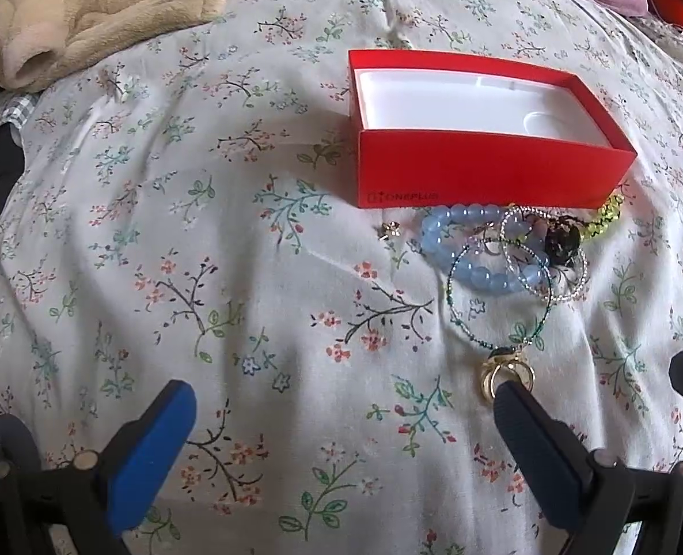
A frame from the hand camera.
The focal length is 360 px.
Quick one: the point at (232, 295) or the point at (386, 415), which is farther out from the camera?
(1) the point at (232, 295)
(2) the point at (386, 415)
1
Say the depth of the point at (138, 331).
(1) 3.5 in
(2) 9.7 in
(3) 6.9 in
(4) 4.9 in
3
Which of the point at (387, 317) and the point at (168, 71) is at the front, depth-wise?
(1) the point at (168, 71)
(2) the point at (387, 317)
2
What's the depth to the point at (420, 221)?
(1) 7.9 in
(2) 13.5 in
1
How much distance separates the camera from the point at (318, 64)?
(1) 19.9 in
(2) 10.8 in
2
